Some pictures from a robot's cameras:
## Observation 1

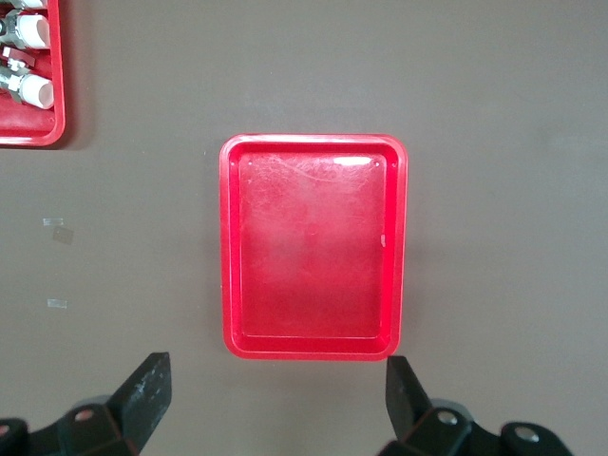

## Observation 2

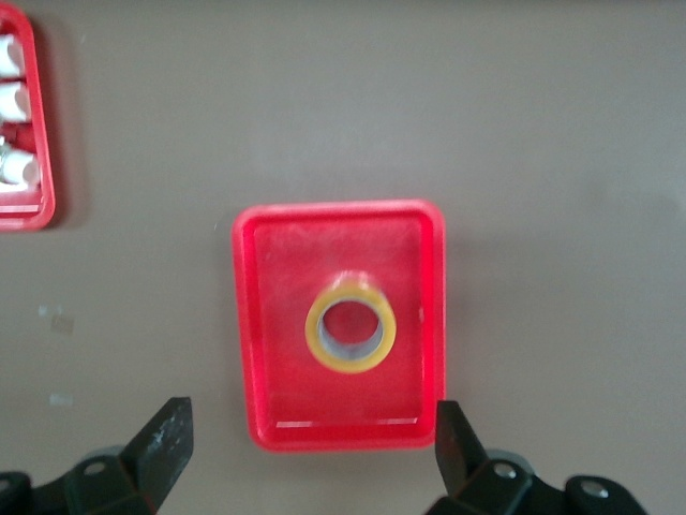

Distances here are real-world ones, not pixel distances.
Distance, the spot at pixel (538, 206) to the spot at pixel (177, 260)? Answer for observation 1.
~552 millimeters
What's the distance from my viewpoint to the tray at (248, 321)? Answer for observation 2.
538 millimeters, roughly.
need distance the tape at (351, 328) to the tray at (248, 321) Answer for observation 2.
Looks like 137 millimeters.
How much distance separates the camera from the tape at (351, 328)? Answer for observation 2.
The camera is 564 millimeters from the tape at (351, 328).
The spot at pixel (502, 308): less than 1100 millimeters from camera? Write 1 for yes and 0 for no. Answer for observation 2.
1
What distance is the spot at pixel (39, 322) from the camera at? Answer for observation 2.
I'd say 570 millimeters.
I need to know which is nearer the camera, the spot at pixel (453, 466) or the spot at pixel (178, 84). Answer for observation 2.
the spot at pixel (453, 466)
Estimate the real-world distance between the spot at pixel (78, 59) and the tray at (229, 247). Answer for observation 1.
I get 354 millimeters.
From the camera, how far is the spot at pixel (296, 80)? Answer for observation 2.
Roughly 516 millimeters.
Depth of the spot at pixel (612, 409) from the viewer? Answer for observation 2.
Depth: 574 millimeters.
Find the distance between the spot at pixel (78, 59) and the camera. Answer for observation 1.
Somewhere near 533 millimeters.
